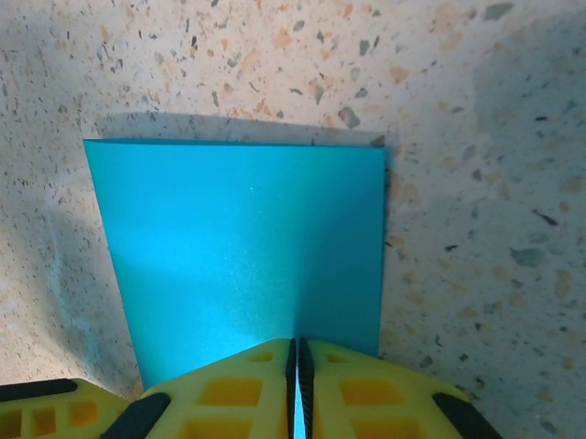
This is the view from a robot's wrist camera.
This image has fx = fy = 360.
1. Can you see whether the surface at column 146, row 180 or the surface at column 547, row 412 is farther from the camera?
surface at column 146, row 180
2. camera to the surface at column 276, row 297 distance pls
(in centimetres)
9.2
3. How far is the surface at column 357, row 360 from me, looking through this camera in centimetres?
7.5
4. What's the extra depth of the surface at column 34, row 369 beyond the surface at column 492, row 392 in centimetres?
15.6
